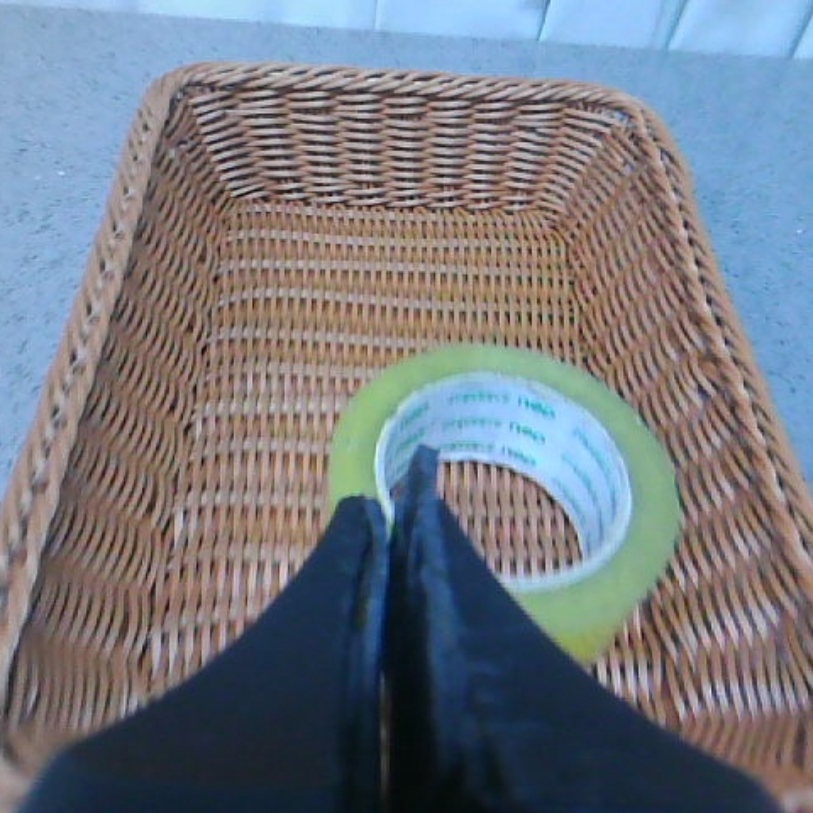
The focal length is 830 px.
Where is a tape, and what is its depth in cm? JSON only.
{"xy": [510, 407], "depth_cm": 29.5}
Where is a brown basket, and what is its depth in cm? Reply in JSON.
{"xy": [315, 224], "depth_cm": 41.7}
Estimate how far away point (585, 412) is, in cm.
28.2
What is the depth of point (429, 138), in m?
0.413
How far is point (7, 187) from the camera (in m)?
0.428
